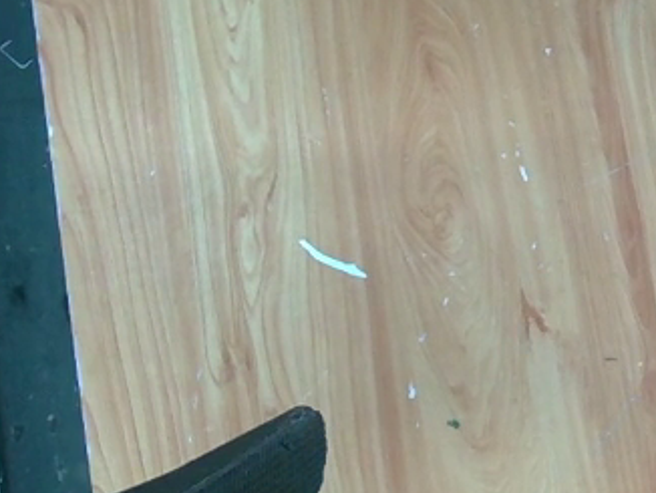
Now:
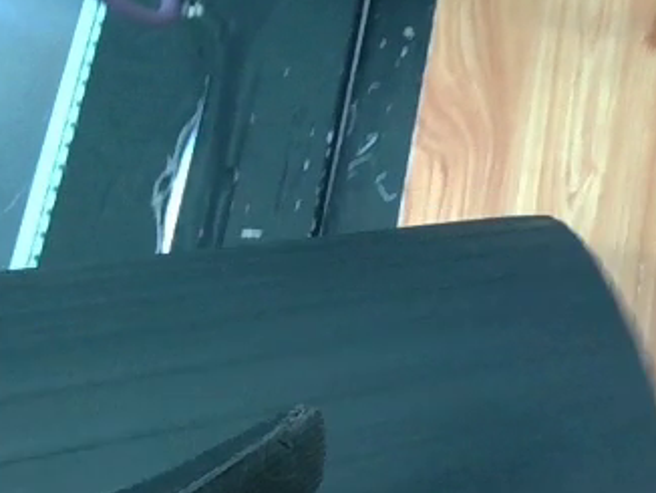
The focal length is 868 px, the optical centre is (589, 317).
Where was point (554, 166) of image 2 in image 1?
[204, 0]
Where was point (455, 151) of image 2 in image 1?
[87, 0]
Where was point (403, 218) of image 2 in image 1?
[48, 83]
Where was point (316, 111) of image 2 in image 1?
out of view
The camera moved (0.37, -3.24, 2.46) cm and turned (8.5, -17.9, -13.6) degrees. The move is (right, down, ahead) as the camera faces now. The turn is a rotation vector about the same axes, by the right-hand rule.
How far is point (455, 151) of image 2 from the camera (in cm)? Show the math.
Same point in image 1: (87, 0)
Lens distortion: too large to triangulate
Depth by eye ≈ 42.2 cm
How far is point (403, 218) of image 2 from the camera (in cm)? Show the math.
Same point in image 1: (48, 83)
Lens distortion: too large to triangulate
Depth by eye ≈ 41.1 cm
